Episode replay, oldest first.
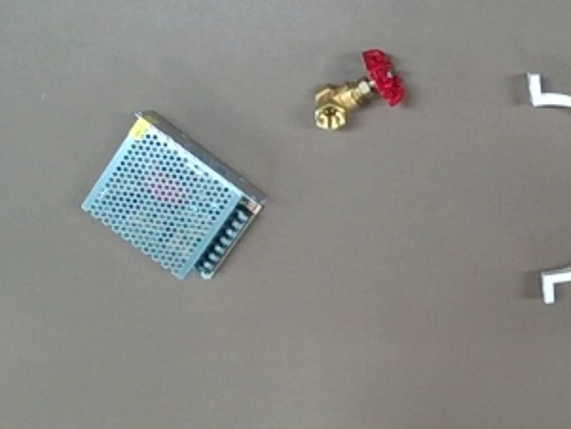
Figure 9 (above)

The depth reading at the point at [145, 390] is 73.5 cm.
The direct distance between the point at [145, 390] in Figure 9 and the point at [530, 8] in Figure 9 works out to 50.1 cm.
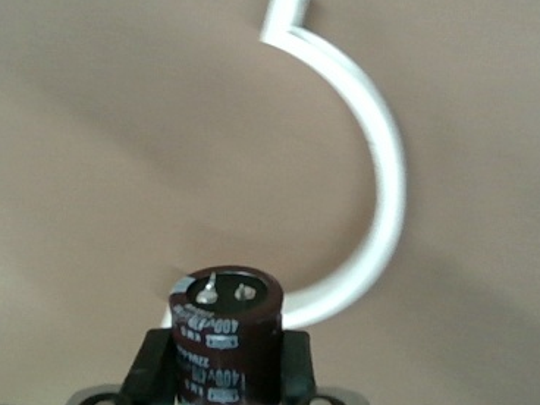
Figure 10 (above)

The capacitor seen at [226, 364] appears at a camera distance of 14.2 cm.
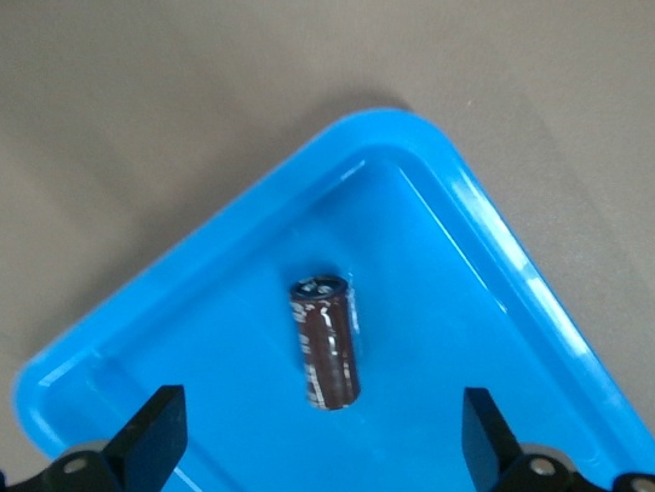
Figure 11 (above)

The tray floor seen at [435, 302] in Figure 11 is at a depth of 24.1 cm.
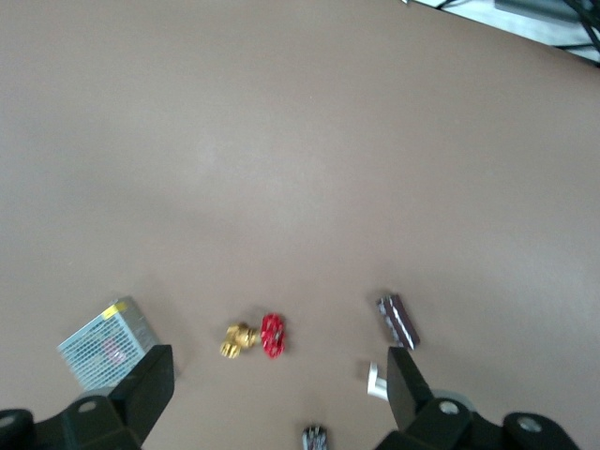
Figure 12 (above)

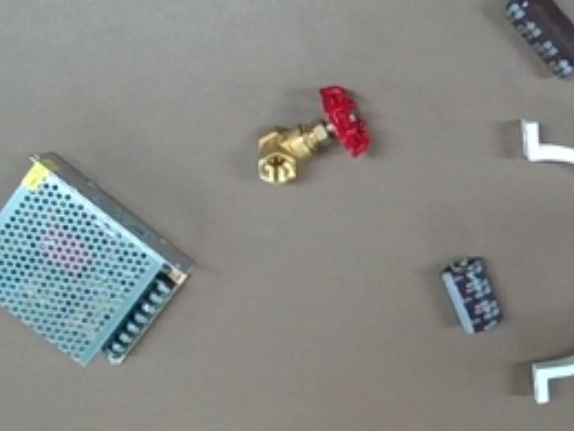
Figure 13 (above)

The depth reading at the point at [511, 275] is 60.0 cm.
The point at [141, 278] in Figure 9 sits 71.2 cm from the camera.
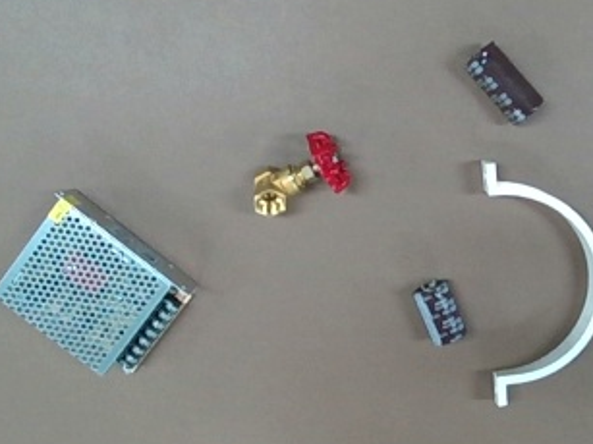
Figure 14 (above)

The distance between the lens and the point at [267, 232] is 61.5 cm.
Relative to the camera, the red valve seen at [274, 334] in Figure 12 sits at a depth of 42.1 cm.
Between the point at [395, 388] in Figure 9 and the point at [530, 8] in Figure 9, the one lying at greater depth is the point at [395, 388] in Figure 9.
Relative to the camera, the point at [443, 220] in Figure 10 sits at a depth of 28.8 cm.
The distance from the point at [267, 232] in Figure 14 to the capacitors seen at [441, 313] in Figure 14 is 15.5 cm.
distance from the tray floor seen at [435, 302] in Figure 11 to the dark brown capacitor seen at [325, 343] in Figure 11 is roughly 6.1 cm
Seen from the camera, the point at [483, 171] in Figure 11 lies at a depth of 21.9 cm.
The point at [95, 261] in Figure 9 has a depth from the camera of 71.7 cm.
